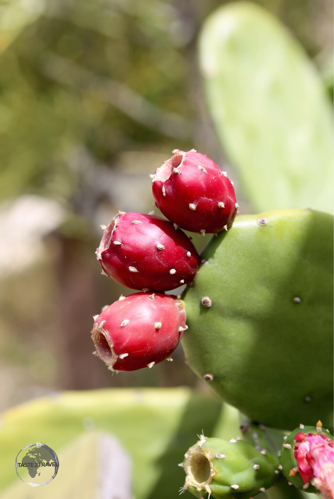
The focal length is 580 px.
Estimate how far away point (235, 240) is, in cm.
39.1
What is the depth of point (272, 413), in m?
0.425
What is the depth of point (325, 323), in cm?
41.6
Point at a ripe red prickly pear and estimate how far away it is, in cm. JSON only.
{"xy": [146, 253], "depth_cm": 35.1}
